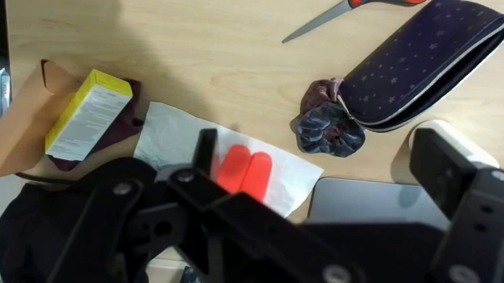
Query: Because of the yellow box at pixel (103, 96), which side of the frame is the risky lane, left or right?
Result: left
Query: Would the yellow box at pixel (103, 96) sit on the right once the photo is rotated through 180 degrees?
Result: yes
